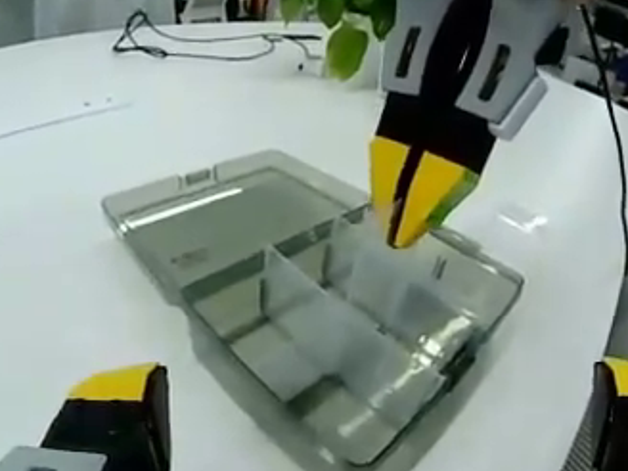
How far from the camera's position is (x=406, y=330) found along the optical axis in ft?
0.790

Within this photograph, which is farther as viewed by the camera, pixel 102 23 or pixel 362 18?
pixel 102 23

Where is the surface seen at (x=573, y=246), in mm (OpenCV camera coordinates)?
(257, 16, 345)

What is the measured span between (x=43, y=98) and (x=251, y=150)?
34.9 centimetres

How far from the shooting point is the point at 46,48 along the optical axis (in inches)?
27.18

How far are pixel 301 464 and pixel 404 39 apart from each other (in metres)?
0.204

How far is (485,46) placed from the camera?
0.143m

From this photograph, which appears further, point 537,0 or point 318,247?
point 318,247

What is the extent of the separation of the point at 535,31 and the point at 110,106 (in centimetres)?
49.7

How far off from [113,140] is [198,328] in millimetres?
305

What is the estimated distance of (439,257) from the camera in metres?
0.256

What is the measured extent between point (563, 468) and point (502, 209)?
28.1 cm

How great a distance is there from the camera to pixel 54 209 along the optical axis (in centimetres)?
28.3

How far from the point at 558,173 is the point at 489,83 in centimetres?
45.5

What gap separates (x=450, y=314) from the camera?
9.96 inches

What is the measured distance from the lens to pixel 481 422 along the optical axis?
0.190 metres

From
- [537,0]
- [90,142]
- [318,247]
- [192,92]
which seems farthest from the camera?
[192,92]

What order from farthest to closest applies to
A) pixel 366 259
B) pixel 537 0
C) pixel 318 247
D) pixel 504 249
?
pixel 504 249, pixel 366 259, pixel 318 247, pixel 537 0

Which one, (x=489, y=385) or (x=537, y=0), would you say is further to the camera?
(x=489, y=385)

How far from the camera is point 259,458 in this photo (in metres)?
0.166

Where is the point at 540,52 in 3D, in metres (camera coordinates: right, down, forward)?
(0.090, -0.073, 0.131)

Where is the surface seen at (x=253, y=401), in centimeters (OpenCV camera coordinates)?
(-3.2, 8.4, 19.1)

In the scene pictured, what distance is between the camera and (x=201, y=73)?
2.041 ft
